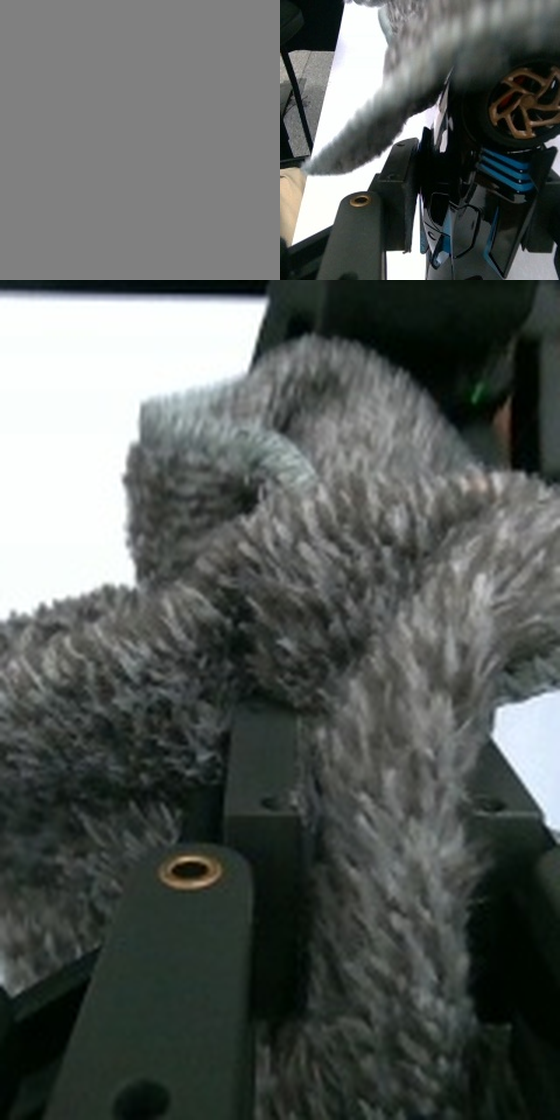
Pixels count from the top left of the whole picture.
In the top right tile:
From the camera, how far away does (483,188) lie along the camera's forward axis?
7.0cm

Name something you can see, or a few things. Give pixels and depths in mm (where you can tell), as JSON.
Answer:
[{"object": "toy car", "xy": [479, 223], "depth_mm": 74}, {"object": "cloth", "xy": [479, 40]}]

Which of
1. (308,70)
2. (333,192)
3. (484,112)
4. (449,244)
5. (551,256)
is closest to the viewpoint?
(484,112)

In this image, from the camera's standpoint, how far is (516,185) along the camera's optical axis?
68 millimetres

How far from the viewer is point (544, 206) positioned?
0.226ft

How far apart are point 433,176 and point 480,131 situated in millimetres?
23

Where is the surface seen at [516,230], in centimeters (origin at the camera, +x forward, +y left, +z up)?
(7.2, -2.8, -2.6)

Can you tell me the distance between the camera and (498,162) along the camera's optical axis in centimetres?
6.8

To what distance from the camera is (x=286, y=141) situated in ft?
1.606

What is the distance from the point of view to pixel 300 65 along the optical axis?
1513mm

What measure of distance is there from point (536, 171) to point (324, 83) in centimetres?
146.5

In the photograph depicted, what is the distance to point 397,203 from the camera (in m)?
0.071

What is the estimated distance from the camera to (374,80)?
0.267m

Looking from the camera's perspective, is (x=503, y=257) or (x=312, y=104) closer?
(x=503, y=257)

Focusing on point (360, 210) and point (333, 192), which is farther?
point (333, 192)

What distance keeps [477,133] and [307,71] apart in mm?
1600

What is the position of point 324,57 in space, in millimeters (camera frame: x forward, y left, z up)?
(1550, 568, 494)
